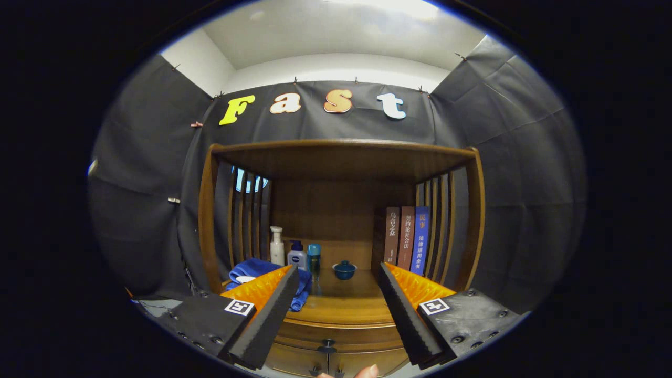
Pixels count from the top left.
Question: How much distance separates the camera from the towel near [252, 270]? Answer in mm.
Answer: 328 mm

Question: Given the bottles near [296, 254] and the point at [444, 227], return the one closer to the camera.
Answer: The point at [444, 227]

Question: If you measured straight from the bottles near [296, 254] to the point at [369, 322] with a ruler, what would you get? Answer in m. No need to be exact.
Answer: 0.31 m

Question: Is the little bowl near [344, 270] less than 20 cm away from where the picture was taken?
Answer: No

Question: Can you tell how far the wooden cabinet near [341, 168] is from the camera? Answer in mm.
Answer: 423 mm

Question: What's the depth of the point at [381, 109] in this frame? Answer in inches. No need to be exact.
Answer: 41 in

